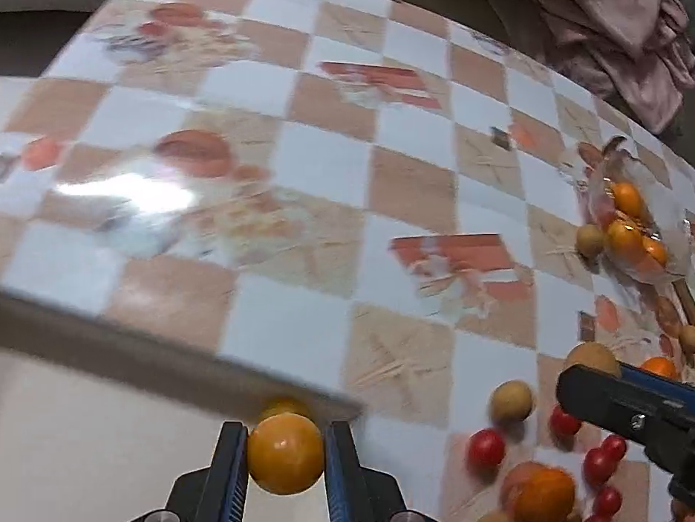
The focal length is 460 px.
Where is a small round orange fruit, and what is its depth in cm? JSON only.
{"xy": [284, 452], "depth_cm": 11.3}
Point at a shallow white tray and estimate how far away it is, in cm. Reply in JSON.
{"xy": [44, 425], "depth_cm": 19.8}
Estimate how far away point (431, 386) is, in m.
0.248
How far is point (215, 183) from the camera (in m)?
0.272
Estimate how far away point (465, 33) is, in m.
0.392
